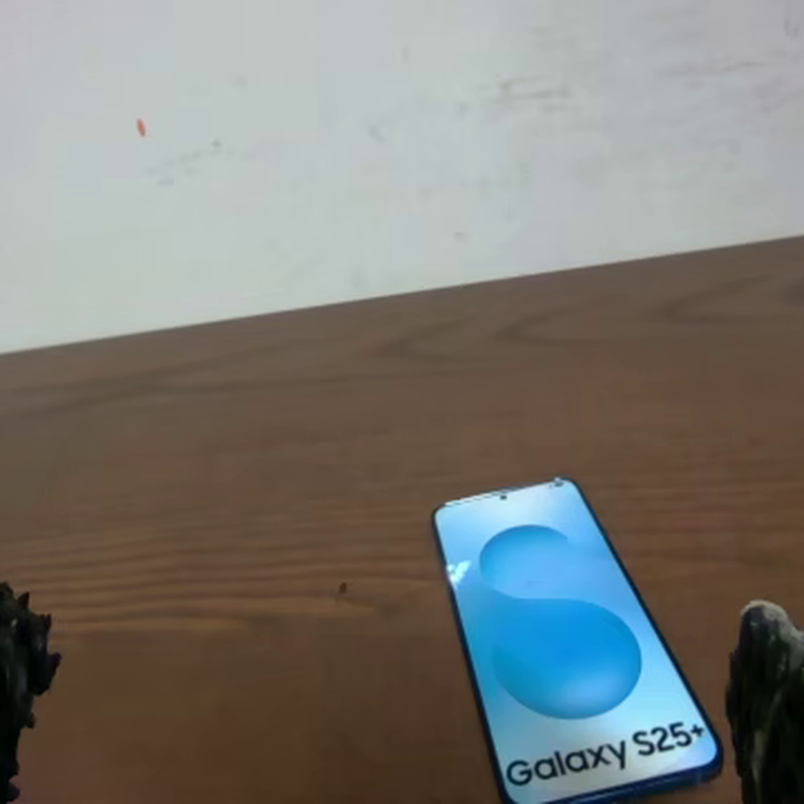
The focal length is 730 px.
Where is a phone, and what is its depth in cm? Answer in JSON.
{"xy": [599, 729], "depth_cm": 25.2}
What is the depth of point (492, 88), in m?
0.54
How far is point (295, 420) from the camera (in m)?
0.48
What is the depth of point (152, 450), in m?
0.47
